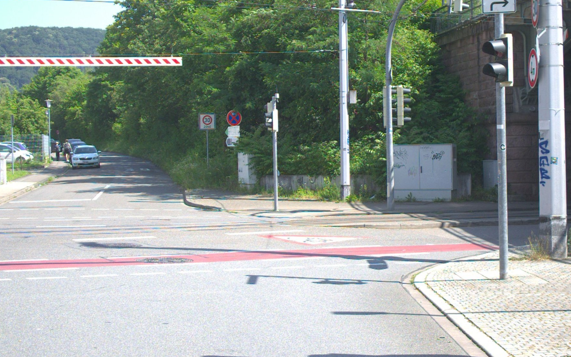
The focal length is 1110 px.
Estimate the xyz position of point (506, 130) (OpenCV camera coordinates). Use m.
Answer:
(6.94, -1.51, 34.84)

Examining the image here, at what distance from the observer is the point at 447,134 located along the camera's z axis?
36.5 meters

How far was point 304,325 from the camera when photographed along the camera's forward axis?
10560mm

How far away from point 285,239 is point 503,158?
16.4m

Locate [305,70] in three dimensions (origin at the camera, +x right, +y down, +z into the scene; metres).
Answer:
(0.68, -3.61, 37.23)

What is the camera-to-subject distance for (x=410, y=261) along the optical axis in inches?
674

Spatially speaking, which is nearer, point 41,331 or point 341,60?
point 41,331

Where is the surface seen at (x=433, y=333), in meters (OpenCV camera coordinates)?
(1.35, 1.41, 10.12)

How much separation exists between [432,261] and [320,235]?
3.93 metres

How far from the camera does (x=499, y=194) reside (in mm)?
33665

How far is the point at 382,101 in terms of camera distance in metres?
35.8

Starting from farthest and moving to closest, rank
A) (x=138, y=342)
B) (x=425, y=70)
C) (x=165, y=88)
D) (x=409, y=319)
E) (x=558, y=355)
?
1. (x=165, y=88)
2. (x=425, y=70)
3. (x=409, y=319)
4. (x=138, y=342)
5. (x=558, y=355)

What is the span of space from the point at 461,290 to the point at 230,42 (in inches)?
1150

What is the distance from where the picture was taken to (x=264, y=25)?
40644mm

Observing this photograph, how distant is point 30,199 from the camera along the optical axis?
123ft

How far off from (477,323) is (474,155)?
25.5 meters

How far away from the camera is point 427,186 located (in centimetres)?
3420

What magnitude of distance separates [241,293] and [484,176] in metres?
22.6

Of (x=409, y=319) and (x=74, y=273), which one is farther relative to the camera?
(x=74, y=273)

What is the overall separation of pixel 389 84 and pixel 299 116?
3830mm

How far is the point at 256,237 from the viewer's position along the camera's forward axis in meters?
20.5

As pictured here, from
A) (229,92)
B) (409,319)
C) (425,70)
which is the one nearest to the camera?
(409,319)

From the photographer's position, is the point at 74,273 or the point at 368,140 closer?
the point at 74,273
